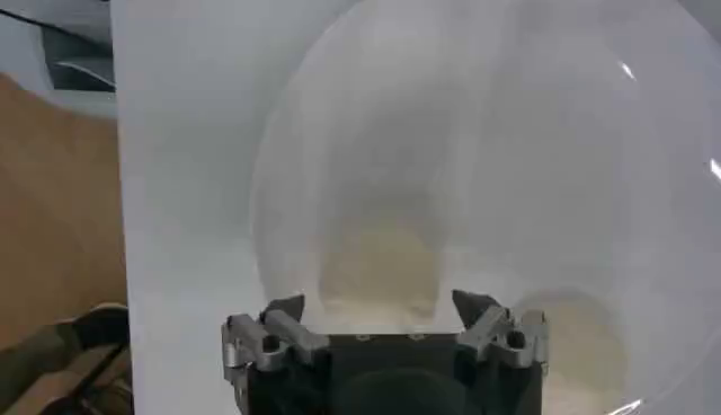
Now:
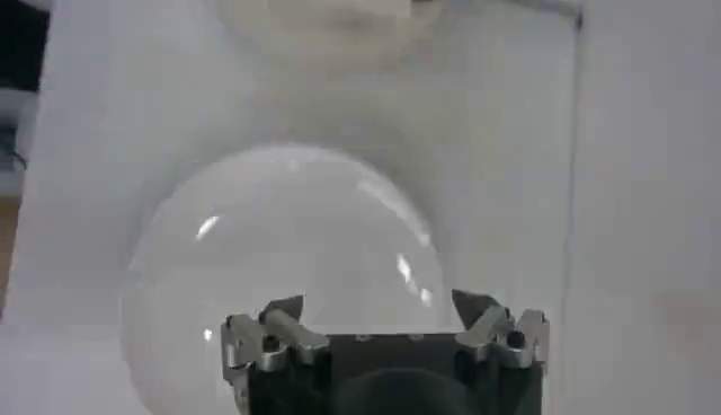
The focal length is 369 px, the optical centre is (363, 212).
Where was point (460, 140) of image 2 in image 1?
out of view
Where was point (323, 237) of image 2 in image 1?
[542, 120]
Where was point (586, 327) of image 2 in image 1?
out of view
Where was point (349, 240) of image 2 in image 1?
[586, 123]
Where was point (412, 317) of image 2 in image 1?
[688, 248]
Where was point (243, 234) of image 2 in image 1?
[416, 121]
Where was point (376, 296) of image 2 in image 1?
[627, 214]
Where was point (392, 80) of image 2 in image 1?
out of view
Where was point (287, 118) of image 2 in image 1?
out of view
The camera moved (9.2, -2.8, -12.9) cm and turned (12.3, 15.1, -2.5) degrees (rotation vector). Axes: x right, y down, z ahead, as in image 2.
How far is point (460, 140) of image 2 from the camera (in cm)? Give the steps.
Same point in image 1: out of view, so can't triangulate
Estimated depth ≈ 44.2 cm
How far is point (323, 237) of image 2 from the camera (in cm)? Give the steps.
Same point in image 1: (542, 120)
Lens distortion: small
Without the rotation = (542, 120) rotated by (-12.3, -15.1, 2.5) degrees = (432, 211)
Parallax in x = 432 - 323 = 109 px
Pixels from centre = 432 - 363 = 69 px
Depth = (focal length × move right - pixels from centre × move ahead) / parallax = (369 × 9.2 - 69 × (-12.9)) / 109 = (3394.8 - (-890.1)) / 109 = 4284.9 / 109 = 39.3 cm
